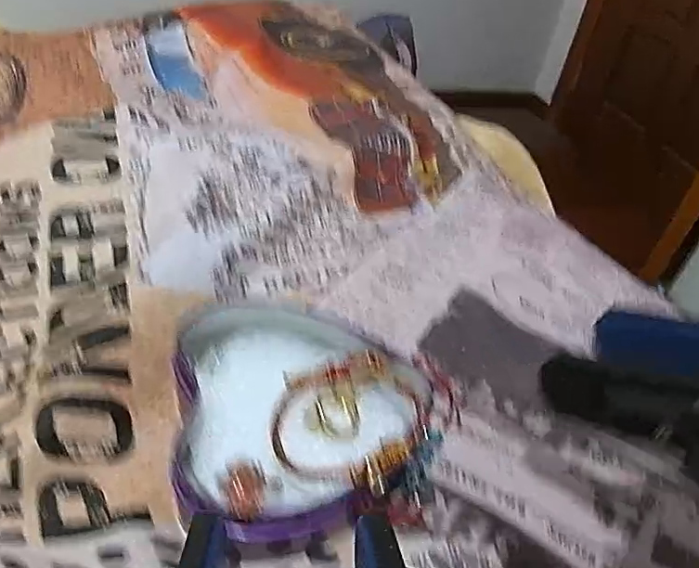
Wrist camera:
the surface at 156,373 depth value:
22 cm.
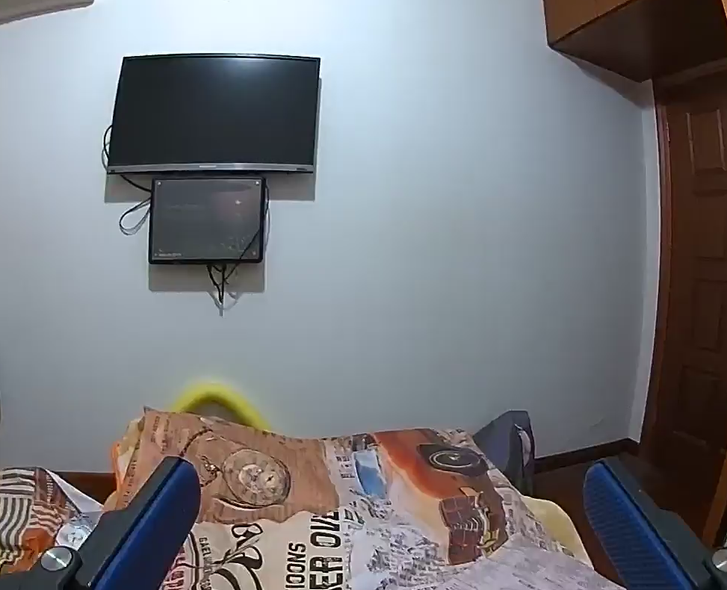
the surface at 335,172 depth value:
163 cm.
